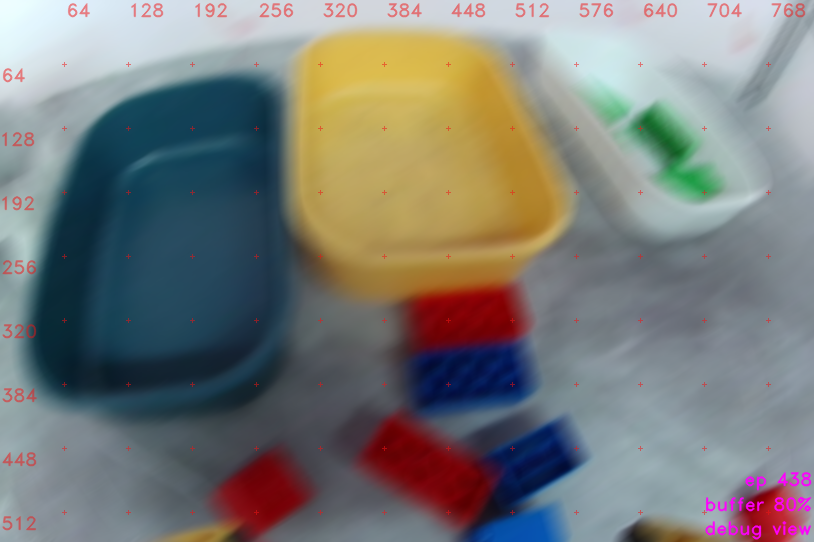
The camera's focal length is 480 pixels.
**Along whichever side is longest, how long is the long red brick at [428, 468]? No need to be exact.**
7 centimeters

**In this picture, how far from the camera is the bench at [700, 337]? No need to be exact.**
33 centimeters

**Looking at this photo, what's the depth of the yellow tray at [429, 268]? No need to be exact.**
25 centimeters

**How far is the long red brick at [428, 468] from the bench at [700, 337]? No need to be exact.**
23 centimeters

